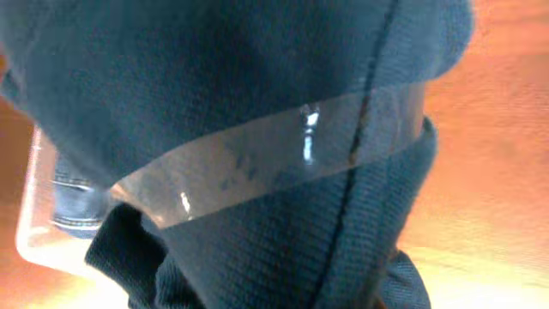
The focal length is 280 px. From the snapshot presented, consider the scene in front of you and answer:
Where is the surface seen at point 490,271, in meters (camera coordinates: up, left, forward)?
(-0.134, -0.247, 0.312)

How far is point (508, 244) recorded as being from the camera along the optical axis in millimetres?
311

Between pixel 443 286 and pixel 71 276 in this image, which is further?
pixel 71 276

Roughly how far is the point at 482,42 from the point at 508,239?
0.776 feet

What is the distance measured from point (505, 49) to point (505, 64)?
0.020 metres

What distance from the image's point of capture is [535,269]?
301 mm

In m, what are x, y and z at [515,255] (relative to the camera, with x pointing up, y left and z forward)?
(-0.113, -0.272, 0.307)

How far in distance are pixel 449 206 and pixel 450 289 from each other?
0.096 metres

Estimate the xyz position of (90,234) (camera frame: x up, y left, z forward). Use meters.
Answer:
(-0.098, 0.220, 0.334)

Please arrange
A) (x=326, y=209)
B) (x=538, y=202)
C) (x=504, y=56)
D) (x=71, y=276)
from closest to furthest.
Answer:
(x=326, y=209) → (x=538, y=202) → (x=504, y=56) → (x=71, y=276)

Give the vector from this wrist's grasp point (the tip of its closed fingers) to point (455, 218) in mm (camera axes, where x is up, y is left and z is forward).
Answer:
(-42, -219, 233)

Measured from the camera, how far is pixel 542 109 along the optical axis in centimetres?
31.7

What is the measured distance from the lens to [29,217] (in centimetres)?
35.1

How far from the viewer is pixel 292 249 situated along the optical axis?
0.066 meters

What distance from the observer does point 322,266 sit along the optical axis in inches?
2.58

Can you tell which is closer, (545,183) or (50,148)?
(545,183)

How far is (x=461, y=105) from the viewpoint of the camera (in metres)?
0.341

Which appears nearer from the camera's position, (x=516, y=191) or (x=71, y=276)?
(x=516, y=191)

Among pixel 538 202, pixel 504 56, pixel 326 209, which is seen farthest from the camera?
pixel 504 56

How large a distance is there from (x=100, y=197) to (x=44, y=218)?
96 mm

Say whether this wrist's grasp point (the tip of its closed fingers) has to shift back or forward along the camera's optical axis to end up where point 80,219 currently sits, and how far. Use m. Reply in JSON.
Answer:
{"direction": "forward", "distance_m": 0.238}

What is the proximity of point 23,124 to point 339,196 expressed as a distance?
722 mm

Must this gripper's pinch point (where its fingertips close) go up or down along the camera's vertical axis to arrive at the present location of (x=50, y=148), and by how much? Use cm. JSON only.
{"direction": "up", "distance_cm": 4.1}

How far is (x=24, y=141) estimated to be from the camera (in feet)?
1.821

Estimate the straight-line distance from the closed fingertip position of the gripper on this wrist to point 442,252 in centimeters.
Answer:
31.9

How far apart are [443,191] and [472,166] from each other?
0.045m

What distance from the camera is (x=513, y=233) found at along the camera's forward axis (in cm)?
31.0
